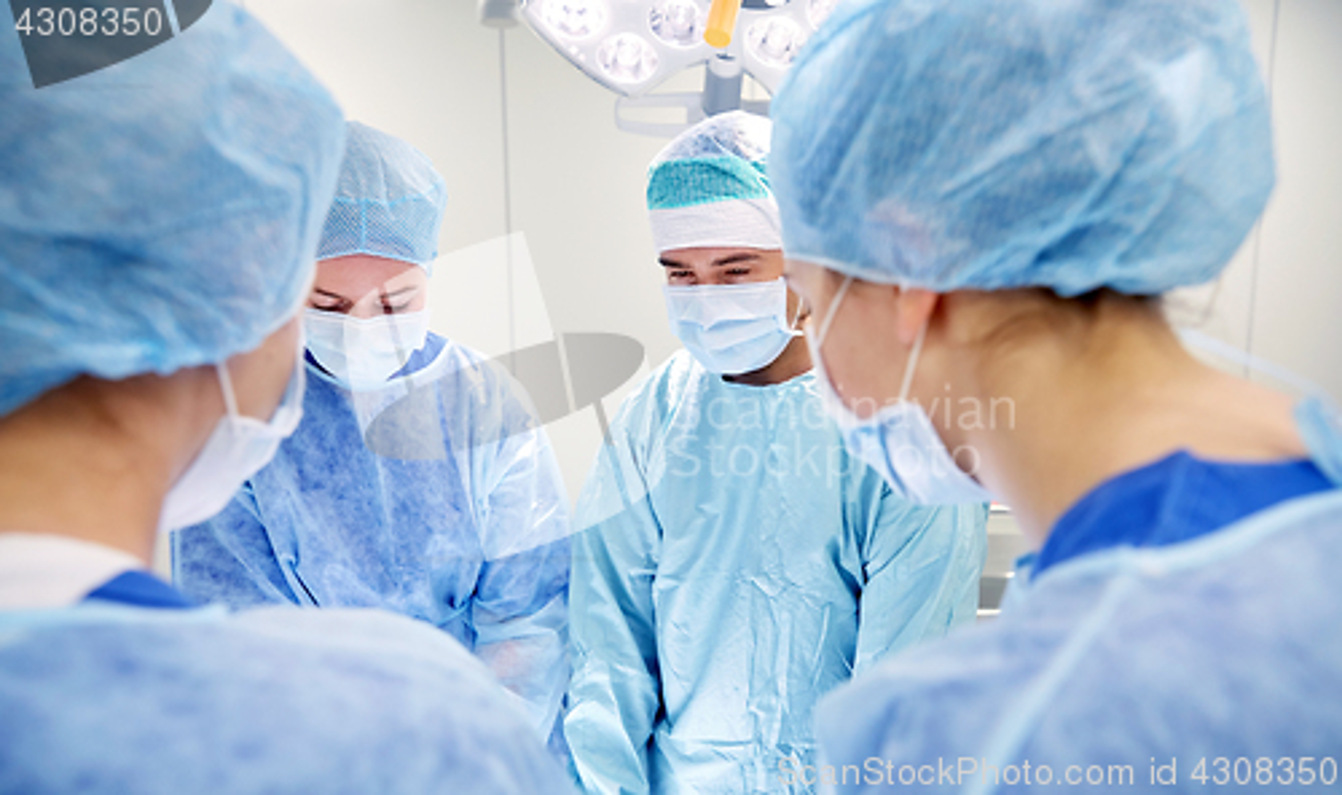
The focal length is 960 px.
Quick check: how far is the surgeon at pixel (401, 455) from the blue surgical cap at pixel (385, 202)? I need it in centimeters. -> 28.7 centimetres.
Quick check: how far is the surface at (830, 656) from the surface at (1308, 431)? I need it in centimeters. -> 62.6 centimetres.
Quick check: how far is the surface at (1316, 30) from the surface at (1195, 656)? I need it in centimeters. -> 142.5 centimetres.
Guess how far the blue surgical cap at pixel (385, 202) is from the lens. I need it in centimeters. -> 107.0 centimetres.
How far off is the surgeon at pixel (401, 455) from whoever took this picture? I need it in centimeters. -> 111.8 centimetres.
